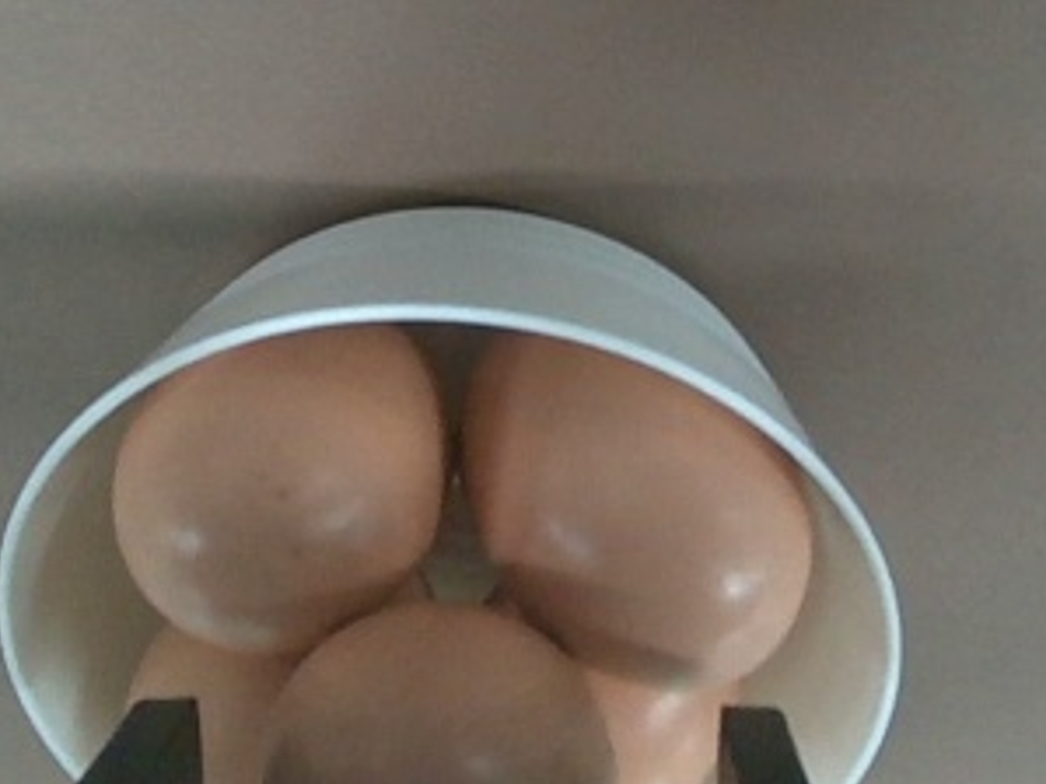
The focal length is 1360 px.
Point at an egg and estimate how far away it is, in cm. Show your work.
Pixel: (281, 470)
Opposite edges: (113, 522), (444, 466)
Span in the image = sqrt((444 - 113)**2 + (522 - 466)**2) = 336 px
Physical span ~ 4.0 cm
Depth = focal length * physical span / span in the image = 1360 * 4.0 / 336 = 16.2 cm
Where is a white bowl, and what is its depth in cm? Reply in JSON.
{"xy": [505, 271], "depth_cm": 16.8}
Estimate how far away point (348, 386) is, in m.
0.16
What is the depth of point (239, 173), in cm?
19.0
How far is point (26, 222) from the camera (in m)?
0.20
